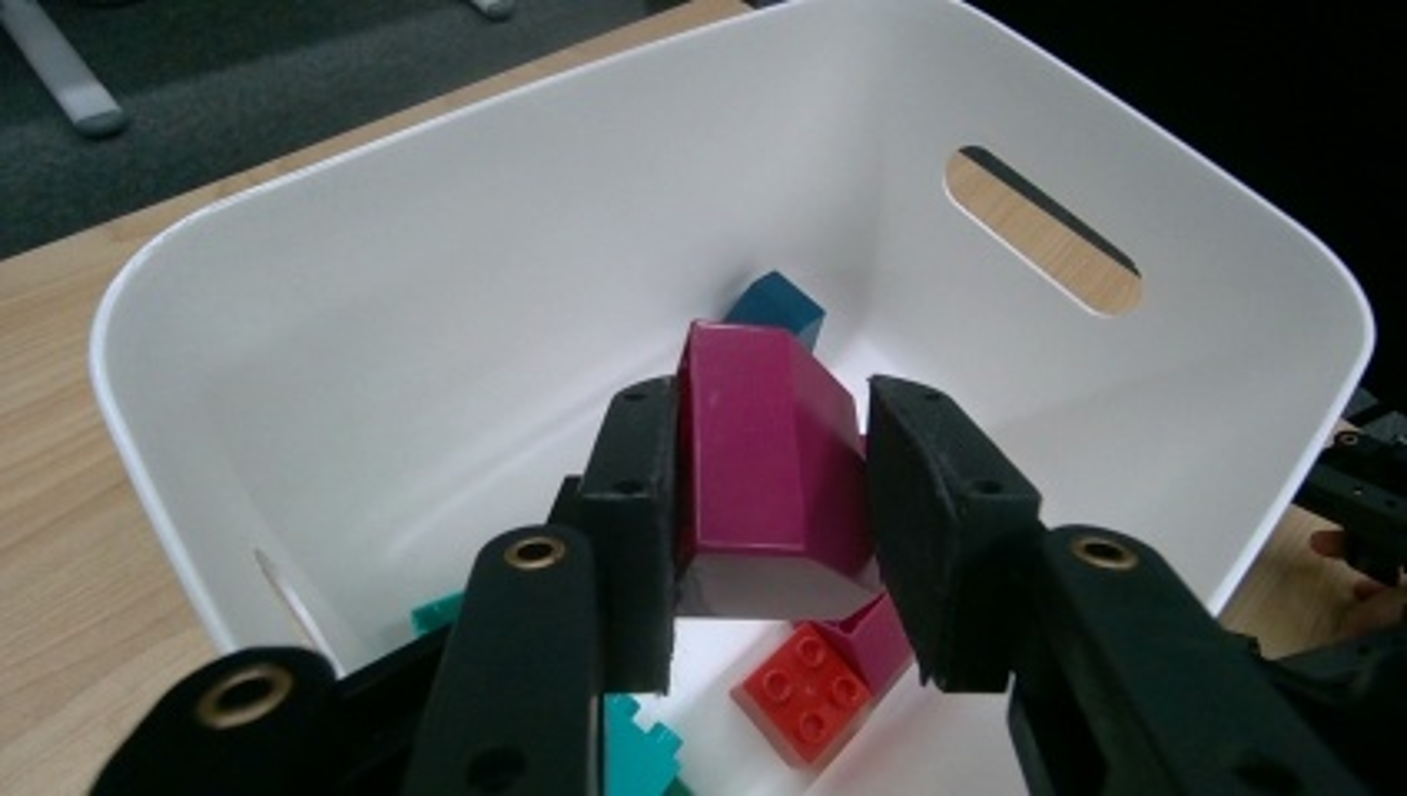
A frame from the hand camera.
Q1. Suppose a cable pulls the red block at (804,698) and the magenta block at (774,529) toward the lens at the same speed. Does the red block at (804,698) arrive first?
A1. no

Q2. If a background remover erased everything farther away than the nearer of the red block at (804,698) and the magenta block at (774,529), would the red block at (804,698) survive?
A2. no

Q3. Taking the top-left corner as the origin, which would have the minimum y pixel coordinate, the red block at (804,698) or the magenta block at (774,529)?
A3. the magenta block

